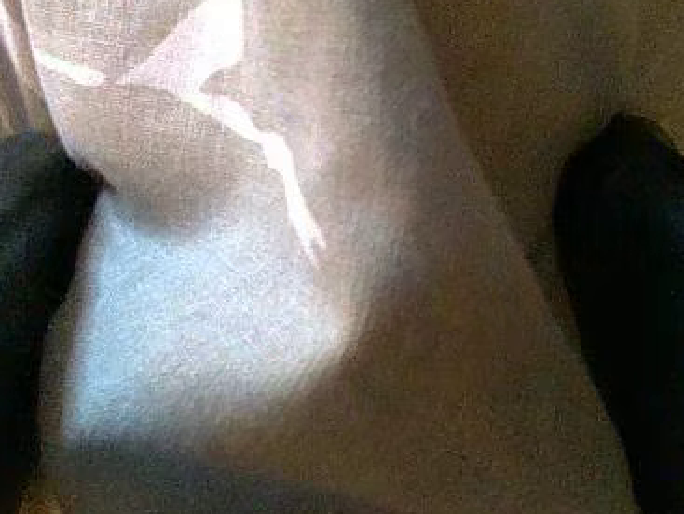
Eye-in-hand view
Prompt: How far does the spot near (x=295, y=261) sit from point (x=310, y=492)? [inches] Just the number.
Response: 0.8

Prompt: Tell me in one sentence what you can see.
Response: A pale, pinkish-beige piece of fabric with bright patches of light and soft shadows fills most of the view, with a dark gripper finger on each side.

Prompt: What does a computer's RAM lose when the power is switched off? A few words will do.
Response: The data stored in it

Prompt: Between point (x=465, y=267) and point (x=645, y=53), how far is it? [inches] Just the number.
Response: 1.5

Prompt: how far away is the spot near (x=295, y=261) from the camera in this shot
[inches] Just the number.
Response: 2.4

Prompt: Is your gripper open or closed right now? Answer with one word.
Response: Open

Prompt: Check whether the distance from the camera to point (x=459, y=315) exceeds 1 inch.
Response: yes

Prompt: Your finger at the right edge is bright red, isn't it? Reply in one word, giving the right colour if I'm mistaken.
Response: Black

